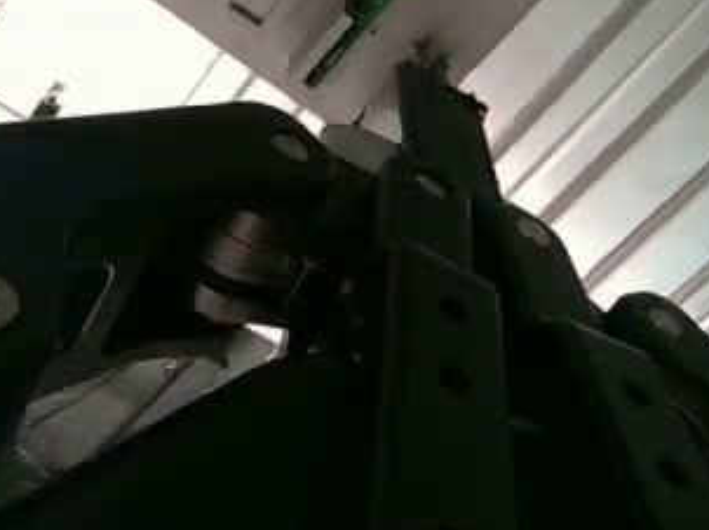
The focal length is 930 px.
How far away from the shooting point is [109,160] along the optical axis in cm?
9.8

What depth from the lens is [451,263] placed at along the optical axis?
0.106 meters

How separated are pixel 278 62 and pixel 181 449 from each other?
29.4 cm

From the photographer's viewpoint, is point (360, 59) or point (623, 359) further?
point (360, 59)

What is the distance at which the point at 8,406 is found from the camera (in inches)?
2.96

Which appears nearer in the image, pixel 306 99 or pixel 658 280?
pixel 306 99

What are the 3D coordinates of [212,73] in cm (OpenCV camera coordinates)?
(-5.7, -7.7, 36.7)

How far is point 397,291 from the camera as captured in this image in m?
0.096

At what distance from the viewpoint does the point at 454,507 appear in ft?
0.245

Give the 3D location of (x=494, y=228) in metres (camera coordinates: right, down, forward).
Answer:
(0.020, -0.005, 0.131)

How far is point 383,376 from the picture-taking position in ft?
0.279

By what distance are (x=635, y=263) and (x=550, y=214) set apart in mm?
48

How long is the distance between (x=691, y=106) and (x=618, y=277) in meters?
0.088

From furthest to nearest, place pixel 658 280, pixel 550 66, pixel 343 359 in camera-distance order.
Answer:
pixel 658 280
pixel 550 66
pixel 343 359

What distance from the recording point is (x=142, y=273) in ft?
0.361

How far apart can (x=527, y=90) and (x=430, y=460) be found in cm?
31.0

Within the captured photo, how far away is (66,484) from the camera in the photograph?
71mm

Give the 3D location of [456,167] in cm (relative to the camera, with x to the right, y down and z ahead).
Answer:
(1.6, -1.5, 14.3)

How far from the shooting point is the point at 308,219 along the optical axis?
0.377ft

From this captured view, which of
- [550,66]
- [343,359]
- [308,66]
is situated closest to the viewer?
[343,359]

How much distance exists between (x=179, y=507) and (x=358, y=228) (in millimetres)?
54

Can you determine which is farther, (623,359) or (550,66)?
(550,66)

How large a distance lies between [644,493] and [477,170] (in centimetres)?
7.2
